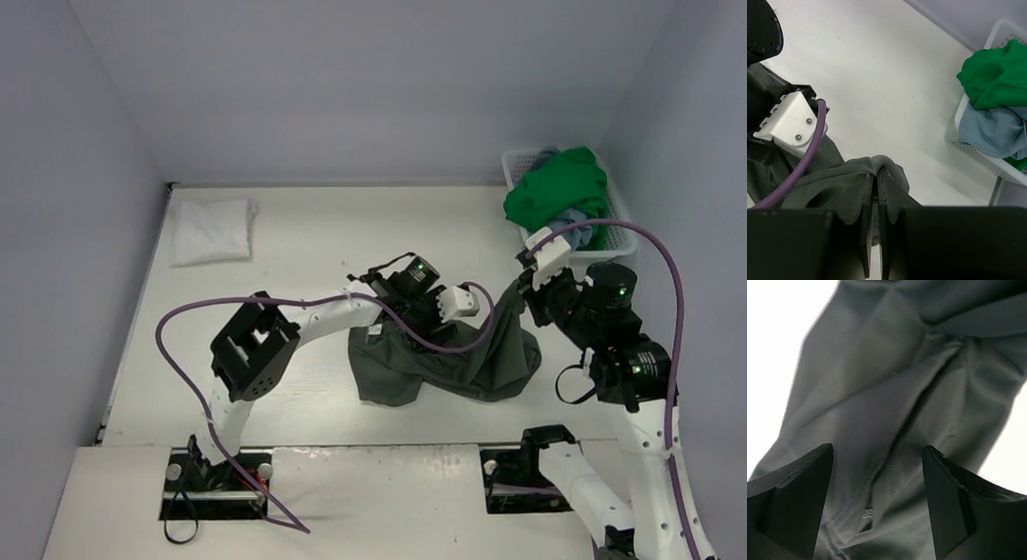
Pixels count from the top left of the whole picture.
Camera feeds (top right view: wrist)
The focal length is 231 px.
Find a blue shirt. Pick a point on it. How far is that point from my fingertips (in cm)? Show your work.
Where the fingertips would meet: pixel (874, 171), depth ≈ 14.9 cm
Blue shirt: pixel (1000, 131), depth ≈ 37.4 cm
Ahead = object depth − fingertip depth = 37.4 − 14.9 = 22.5 cm
Right of the fingertips ≈ 20.4 cm
Down from the fingertips ≈ -3.3 cm
Straight-line distance = √(ahead² + right² + down²) = √(22.5² + 20.4² + (-3.3)²) = 30.5 cm
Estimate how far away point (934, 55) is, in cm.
57.4
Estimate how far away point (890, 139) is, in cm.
47.9
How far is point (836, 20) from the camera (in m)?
0.520
